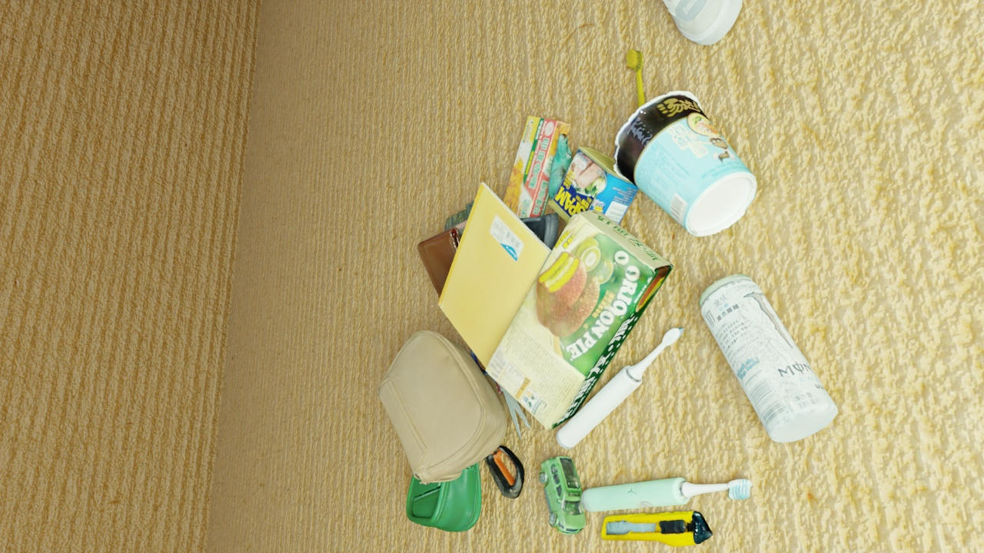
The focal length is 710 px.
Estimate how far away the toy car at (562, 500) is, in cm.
82.8
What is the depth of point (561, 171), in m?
0.919
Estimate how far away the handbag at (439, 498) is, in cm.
101.2
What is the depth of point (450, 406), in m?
0.918
